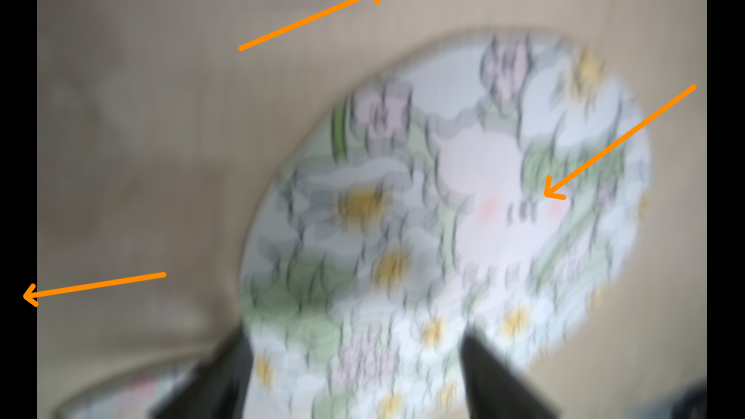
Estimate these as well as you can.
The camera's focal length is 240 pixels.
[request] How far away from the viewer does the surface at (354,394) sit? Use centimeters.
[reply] The depth of the surface at (354,394) is 12.1 centimetres.
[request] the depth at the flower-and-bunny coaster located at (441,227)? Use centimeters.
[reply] The depth of the flower-and-bunny coaster located at (441,227) is 8.8 centimetres.
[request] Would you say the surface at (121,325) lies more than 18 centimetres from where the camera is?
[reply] No.
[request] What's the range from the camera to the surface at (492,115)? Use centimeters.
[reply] The camera depth at the surface at (492,115) is 7.4 centimetres.
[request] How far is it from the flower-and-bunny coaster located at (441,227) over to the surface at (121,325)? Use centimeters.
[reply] The straight-line distance between the flower-and-bunny coaster located at (441,227) and the surface at (121,325) is 10.9 centimetres.
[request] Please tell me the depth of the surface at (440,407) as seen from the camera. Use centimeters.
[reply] Measured from the camera, the surface at (440,407) is 15.0 centimetres away.
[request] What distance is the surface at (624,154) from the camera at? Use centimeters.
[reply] From where the picture was taken, the surface at (624,154) is about 9.5 centimetres away.
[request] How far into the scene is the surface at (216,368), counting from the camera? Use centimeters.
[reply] Relative to the camera, the surface at (216,368) sits at a depth of 7.4 centimetres.
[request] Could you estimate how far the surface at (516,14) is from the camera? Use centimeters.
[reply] The distance between the lens and the surface at (516,14) is 6.3 centimetres.
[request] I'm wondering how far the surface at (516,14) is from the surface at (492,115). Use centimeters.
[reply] The distance separating the surface at (492,115) and the surface at (516,14) is roughly 2.3 centimetres.
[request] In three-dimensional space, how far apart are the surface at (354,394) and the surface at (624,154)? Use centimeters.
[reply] In the real scene, the surface at (354,394) and the surface at (624,154) are separated by 15.0 centimetres, point to point.
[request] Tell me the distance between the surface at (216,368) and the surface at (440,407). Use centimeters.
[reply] The estimated distance from the surface at (440,407) to the surface at (216,368) is 13.4 centimetres.
